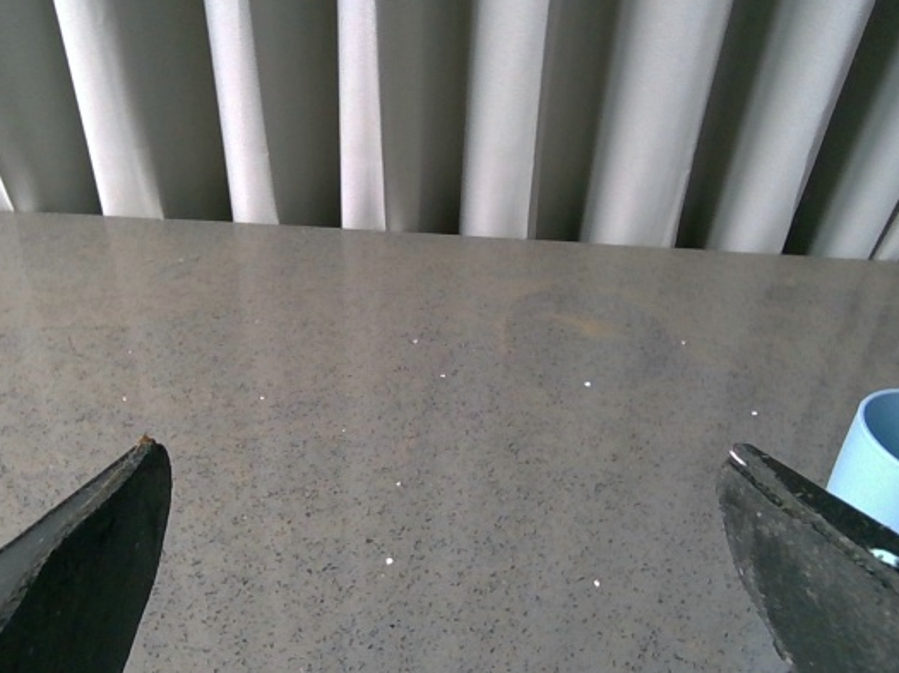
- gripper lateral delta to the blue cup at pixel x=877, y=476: Right by 22.2 centimeters
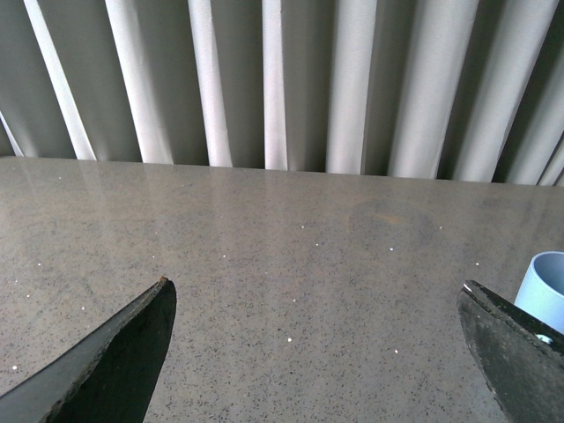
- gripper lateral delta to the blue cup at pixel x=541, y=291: Right by 22.3 centimeters
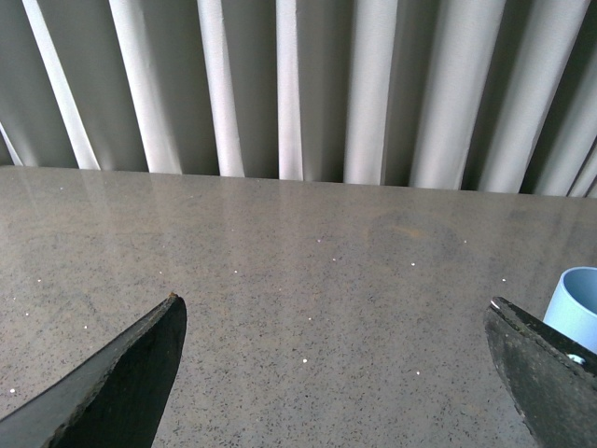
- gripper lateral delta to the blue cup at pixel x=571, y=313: Right by 22.2 centimeters
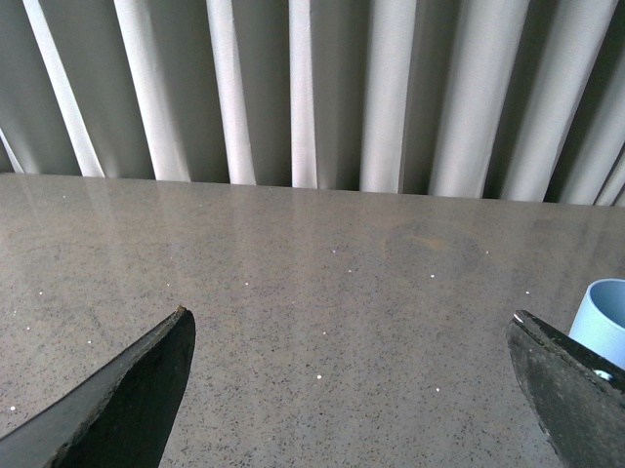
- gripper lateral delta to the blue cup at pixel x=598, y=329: Right by 22.2 centimeters
